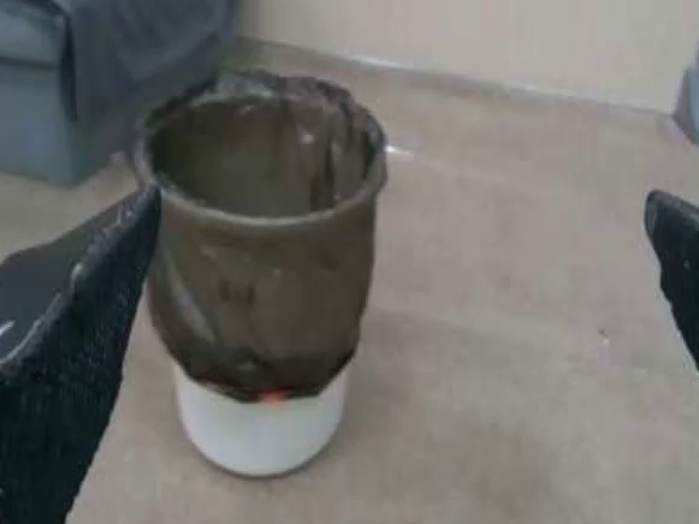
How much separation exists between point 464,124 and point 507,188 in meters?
0.24

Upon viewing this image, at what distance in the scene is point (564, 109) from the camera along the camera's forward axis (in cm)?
144.1

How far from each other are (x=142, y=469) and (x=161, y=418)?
0.187ft

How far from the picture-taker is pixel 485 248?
0.97m

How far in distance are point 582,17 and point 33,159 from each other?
124.3cm

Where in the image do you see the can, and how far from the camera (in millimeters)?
(262, 275), 506 millimeters

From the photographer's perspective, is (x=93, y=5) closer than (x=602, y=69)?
Yes

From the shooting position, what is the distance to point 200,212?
480 millimetres

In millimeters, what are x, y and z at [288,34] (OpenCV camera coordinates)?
(-167, -462, 1566)

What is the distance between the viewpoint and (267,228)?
48.2 centimetres

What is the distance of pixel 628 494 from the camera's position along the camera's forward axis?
0.65 m

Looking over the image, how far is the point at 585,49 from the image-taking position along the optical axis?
1461 mm

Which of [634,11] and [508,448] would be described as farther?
[634,11]

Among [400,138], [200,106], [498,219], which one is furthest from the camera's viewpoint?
[400,138]

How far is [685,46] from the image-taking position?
4.668 ft

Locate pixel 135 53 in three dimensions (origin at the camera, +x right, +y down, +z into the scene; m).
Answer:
(-0.375, -0.273, 1.003)

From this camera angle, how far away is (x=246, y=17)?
1567 mm

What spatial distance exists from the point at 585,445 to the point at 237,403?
1.311ft
